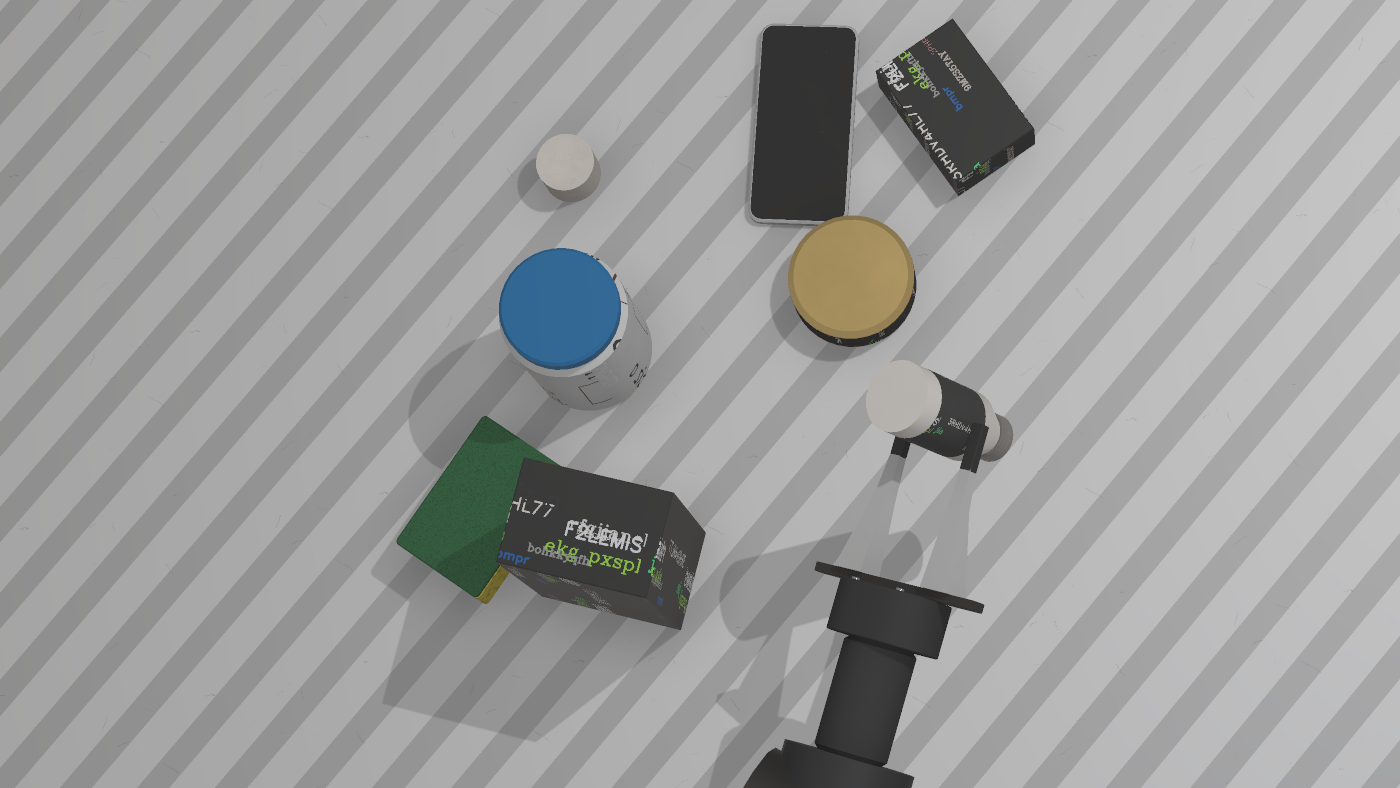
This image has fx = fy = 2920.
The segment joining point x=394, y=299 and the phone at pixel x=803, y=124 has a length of 0.31 meters.
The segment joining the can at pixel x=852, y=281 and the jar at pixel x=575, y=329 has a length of 0.21 meters.
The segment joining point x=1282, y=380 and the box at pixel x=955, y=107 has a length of 0.28 meters.
